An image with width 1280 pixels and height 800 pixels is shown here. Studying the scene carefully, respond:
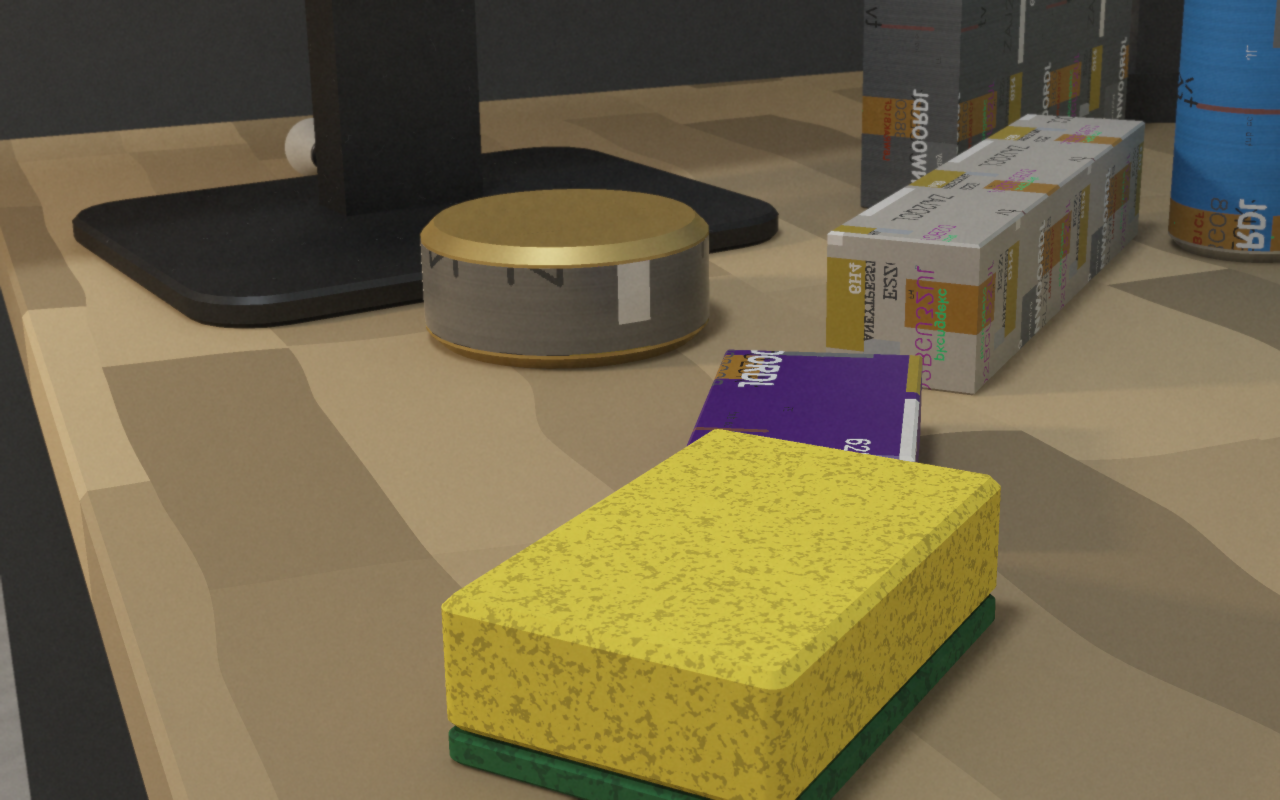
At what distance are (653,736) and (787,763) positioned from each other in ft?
0.07

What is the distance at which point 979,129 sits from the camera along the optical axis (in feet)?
2.29

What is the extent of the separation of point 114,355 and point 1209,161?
0.35 meters

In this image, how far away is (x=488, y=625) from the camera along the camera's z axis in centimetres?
30.3

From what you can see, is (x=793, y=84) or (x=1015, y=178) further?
(x=793, y=84)

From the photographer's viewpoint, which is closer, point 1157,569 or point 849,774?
point 849,774

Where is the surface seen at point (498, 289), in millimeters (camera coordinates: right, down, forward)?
(-39, -31, 519)

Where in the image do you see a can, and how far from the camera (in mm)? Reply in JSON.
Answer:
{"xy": [565, 277], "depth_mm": 514}

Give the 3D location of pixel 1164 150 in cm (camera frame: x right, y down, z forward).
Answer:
(22.7, -10.8, 81.2)

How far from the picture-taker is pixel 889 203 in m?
0.53

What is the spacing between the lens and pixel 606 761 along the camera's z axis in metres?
0.30

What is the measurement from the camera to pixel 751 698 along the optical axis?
281 millimetres

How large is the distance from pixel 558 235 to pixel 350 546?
15.0 cm

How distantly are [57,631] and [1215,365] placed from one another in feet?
2.45

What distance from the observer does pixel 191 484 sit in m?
0.45

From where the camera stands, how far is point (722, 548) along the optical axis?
1.065 feet

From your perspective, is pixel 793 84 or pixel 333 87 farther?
pixel 793 84

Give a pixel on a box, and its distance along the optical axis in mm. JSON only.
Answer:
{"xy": [985, 247], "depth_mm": 489}

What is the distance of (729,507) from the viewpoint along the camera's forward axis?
0.34 m
